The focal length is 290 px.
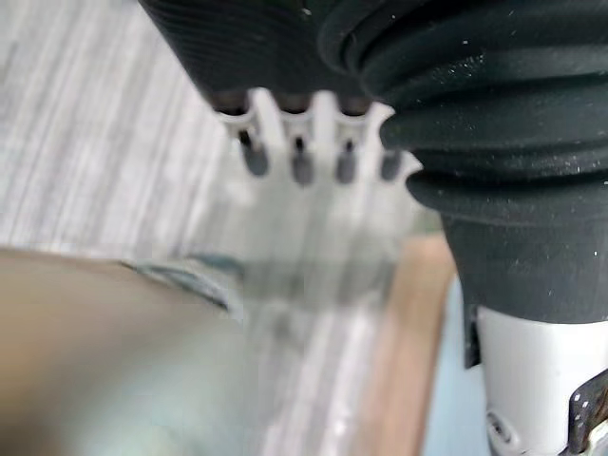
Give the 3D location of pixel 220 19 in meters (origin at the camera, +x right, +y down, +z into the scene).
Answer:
(-0.022, -0.051, 0.067)

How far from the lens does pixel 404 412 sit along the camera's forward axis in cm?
42.2

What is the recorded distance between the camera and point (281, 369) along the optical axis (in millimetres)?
521

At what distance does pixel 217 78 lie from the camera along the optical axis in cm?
9.1

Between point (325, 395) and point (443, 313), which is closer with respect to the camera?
point (443, 313)

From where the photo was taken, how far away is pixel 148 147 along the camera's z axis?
0.500m

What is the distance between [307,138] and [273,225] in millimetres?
389

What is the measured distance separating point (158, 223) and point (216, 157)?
0.501 ft

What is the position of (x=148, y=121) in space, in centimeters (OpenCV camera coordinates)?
(-28.9, -20.2, 50.2)

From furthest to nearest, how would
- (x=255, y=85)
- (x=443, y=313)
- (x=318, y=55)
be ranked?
(x=443, y=313), (x=255, y=85), (x=318, y=55)

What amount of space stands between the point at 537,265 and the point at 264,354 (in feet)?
1.691

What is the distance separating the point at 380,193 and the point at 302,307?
265mm

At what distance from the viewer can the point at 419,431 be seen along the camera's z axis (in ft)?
1.269

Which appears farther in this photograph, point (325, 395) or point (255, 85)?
point (325, 395)

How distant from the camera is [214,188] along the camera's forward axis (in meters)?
0.512

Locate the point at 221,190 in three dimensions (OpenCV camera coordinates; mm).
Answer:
(-166, -83, 514)

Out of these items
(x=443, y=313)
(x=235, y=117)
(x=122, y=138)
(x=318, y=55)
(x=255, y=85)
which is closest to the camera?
(x=318, y=55)

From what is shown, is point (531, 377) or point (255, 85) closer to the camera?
point (531, 377)

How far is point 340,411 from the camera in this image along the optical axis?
1.768ft

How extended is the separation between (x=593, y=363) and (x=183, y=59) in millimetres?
129

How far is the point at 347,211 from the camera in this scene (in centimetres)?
55.3

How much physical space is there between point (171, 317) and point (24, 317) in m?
0.054

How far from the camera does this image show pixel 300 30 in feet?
0.219
